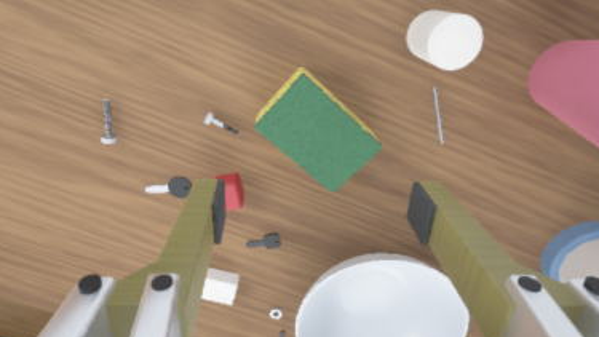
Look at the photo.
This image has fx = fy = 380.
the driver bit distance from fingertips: 27.2cm
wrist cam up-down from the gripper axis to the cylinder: 3.0cm up
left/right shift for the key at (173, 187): 12.0cm to the left
